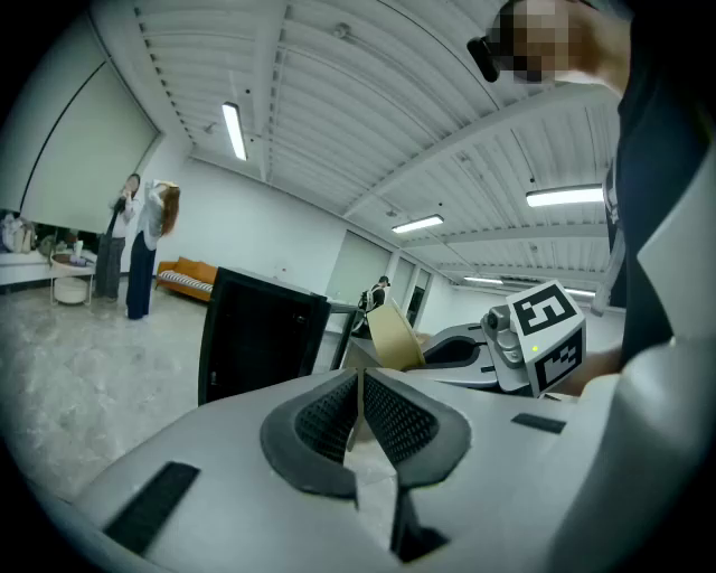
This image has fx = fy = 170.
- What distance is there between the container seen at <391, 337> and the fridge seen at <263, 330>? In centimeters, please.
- That's roughly 65.9cm.
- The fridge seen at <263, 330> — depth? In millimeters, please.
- Somewhere near 653mm.
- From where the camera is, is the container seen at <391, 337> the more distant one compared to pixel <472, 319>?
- no
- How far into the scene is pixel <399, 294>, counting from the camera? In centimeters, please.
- I'd say 506.5cm.
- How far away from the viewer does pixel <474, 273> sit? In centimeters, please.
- About 442.4cm from the camera.
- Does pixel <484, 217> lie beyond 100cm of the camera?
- yes
